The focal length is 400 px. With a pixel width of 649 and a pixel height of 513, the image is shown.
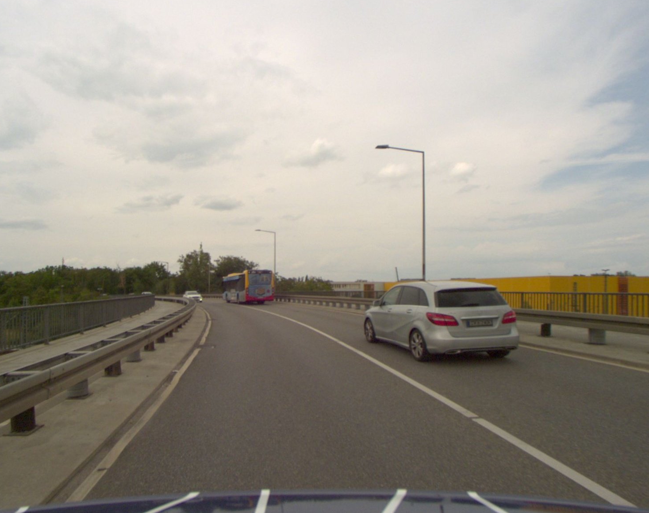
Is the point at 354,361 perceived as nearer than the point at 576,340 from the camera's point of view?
Yes

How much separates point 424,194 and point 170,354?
56.1ft

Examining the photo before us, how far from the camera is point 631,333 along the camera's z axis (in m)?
8.09

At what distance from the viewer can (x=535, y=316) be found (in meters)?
6.65

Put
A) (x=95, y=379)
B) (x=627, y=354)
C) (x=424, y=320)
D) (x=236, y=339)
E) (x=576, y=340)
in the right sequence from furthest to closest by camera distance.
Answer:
(x=236, y=339)
(x=576, y=340)
(x=627, y=354)
(x=424, y=320)
(x=95, y=379)

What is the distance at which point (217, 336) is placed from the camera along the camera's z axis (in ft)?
43.7

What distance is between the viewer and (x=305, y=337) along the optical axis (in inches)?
500

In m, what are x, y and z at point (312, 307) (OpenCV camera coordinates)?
(-0.98, 3.63, 28.51)

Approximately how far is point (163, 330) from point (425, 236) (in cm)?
1656

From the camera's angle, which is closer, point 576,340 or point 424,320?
point 424,320

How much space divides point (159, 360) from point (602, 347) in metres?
9.26

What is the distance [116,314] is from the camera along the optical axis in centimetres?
1497

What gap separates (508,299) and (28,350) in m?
9.72

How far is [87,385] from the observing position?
451 centimetres

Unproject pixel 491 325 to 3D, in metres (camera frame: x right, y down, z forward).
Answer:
(2.49, 1.07, 6.54)

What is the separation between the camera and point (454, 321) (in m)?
6.88

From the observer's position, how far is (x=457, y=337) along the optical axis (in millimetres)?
6625

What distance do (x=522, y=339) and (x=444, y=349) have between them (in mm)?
1119

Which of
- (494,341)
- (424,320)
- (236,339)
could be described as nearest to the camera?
(494,341)

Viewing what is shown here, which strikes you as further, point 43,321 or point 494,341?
point 43,321

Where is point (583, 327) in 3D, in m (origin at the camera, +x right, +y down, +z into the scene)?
(5.25, 1.49, 9.10)

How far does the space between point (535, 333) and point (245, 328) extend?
37.0 feet

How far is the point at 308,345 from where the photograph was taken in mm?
11090
